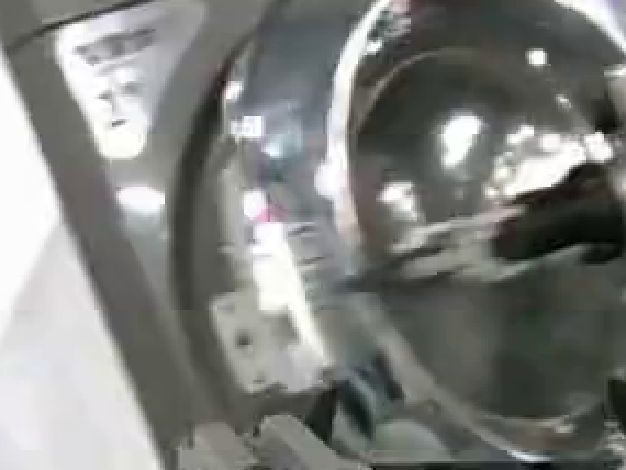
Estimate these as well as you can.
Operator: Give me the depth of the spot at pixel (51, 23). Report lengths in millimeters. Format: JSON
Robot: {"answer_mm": 654}
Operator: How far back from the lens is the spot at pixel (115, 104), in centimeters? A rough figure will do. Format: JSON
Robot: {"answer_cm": 65}
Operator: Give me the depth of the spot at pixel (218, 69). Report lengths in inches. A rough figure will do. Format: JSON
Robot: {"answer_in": 26}
